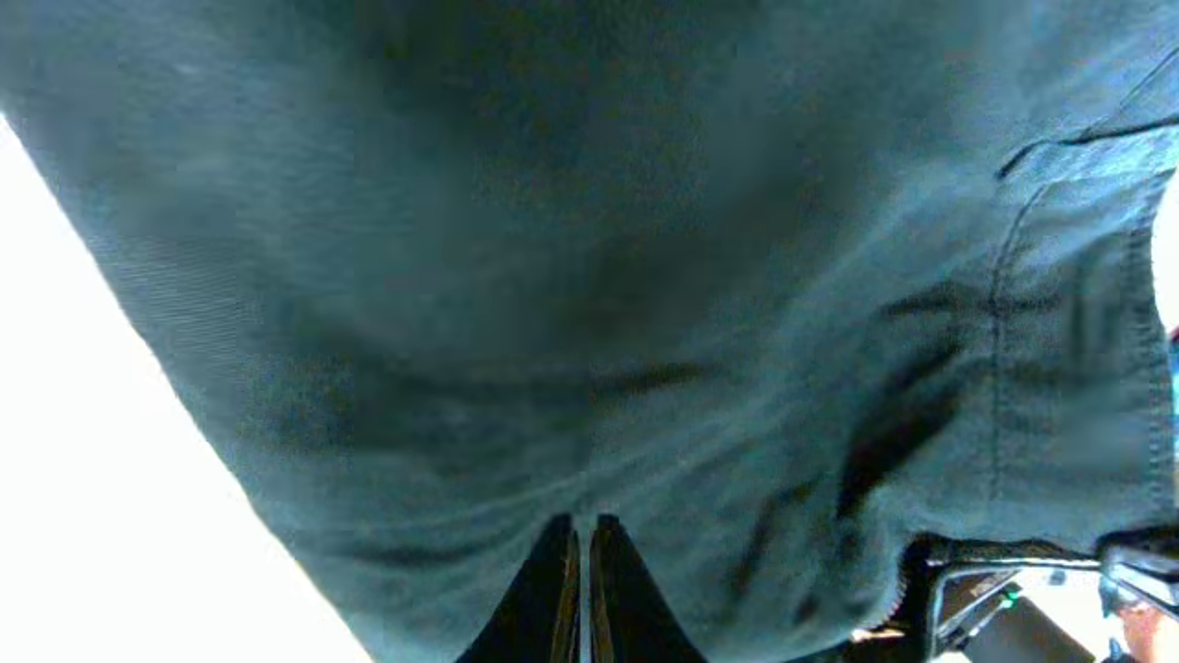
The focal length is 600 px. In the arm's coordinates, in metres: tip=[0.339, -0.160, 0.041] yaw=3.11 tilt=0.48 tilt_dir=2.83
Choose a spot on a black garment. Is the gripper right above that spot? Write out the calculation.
Black garment: pixel (682, 266)
Where the gripper would land: (519, 431)
Gap right in the image ~ 0.038 m
Gap up in the image ~ 0.025 m
Image right, in the arm's axes = (cos(yaw), sin(yaw)) = (cos(3.11), sin(3.11)) = (-1.000, 0.032)
Image up, in the arm's axes = (-sin(yaw), cos(yaw)) = (-0.032, -1.000)
Move = gap right * image right + gap up * image up = 0.038 * (-1.000, 0.032) + 0.025 * (-0.032, -1.000) = (-0.039, -0.024) m
Goal = tip + move = (0.339, -0.160) + (-0.039, -0.024) = (0.300, -0.184) m
Distance to move = sqrt((-0.039)**2 + (-0.024)**2) = 0.046 m
Lined up (within 0.02 m)? 0.046 >= 0.02, so no
